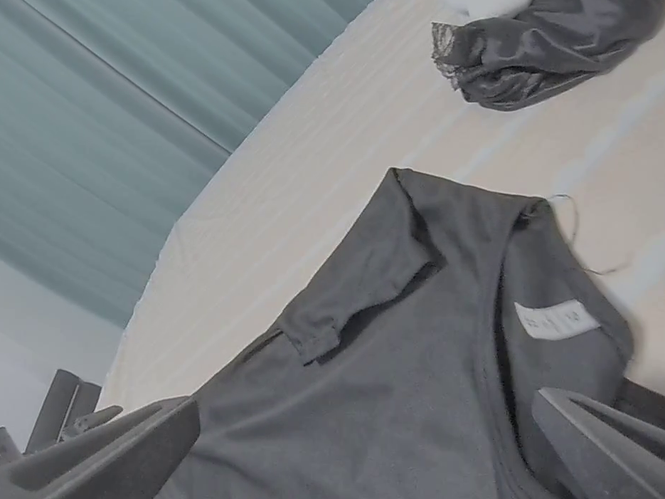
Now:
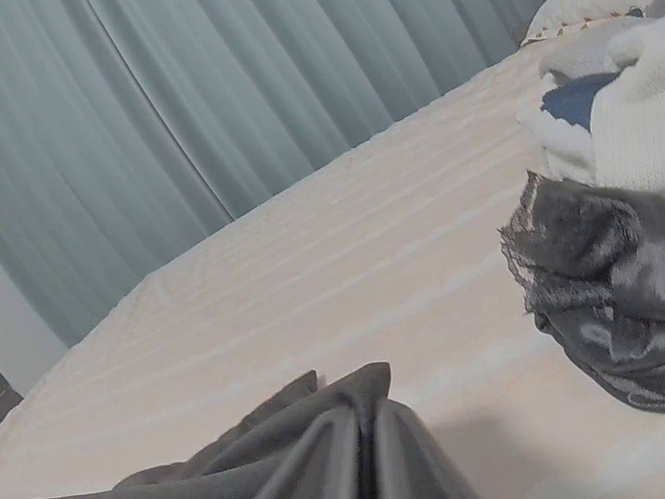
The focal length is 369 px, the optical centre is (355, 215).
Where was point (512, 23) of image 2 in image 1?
out of view
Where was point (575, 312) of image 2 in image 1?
[474, 81]
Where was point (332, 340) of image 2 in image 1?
[359, 160]
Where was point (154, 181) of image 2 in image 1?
[149, 145]
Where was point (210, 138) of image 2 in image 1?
[188, 89]
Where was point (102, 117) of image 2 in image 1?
[81, 105]
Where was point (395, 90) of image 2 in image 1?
out of view
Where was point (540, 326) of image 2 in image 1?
[463, 92]
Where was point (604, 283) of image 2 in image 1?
[481, 64]
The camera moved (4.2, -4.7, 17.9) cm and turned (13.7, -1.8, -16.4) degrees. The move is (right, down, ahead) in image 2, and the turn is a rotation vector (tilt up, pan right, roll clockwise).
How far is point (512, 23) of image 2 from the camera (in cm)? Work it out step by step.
Match in image 1: out of view, so can't triangulate
Estimated depth ≈ 126.9 cm
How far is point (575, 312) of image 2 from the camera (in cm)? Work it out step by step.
Match in image 1: (474, 81)
Lens distortion: too large to triangulate
Estimated depth ≈ 13.3 cm
